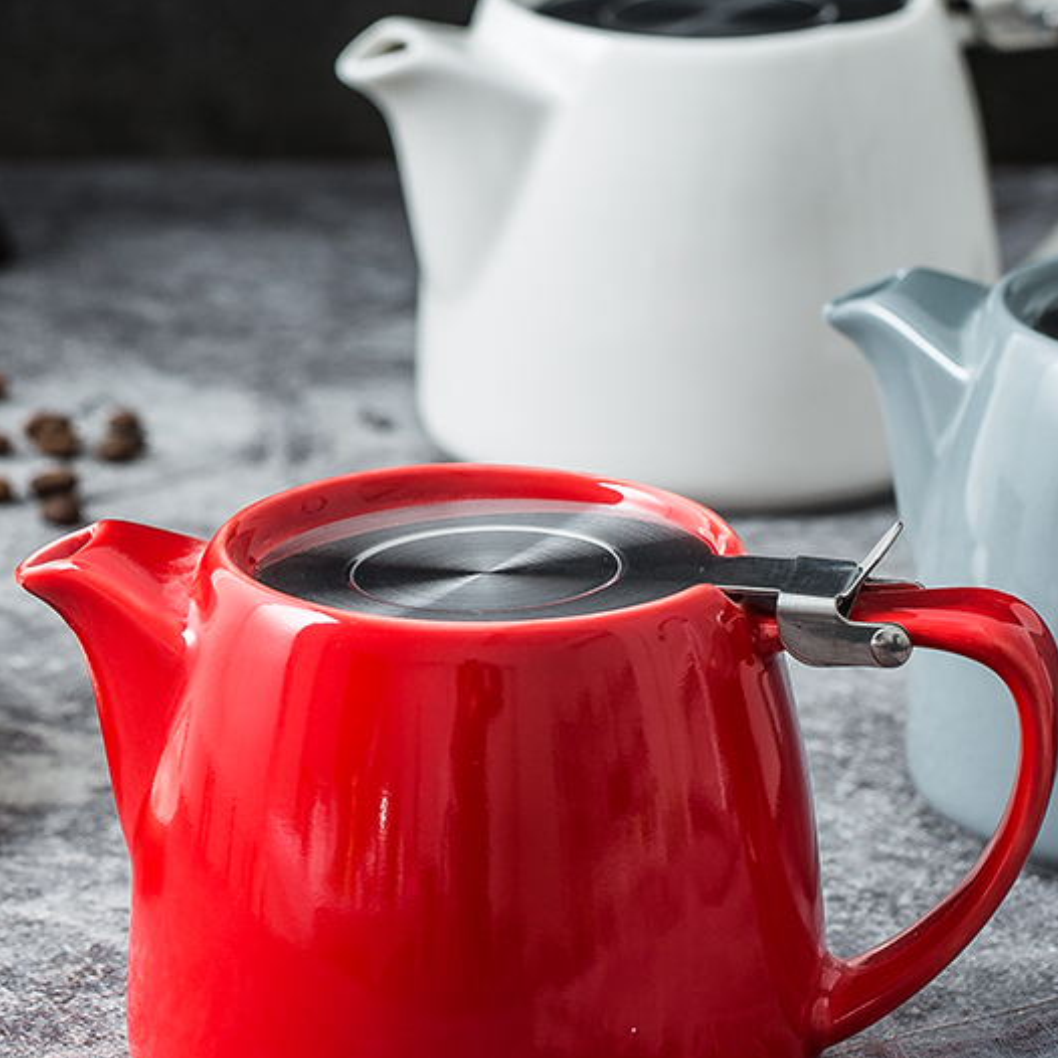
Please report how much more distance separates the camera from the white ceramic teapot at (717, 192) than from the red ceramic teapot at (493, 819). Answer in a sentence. It's 29.5 cm deeper.
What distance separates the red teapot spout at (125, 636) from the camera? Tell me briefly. Roughly 63.2 cm.
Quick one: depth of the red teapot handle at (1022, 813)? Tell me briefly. About 61.7 cm from the camera.
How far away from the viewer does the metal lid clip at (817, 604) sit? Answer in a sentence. I'd say 60.7 cm.
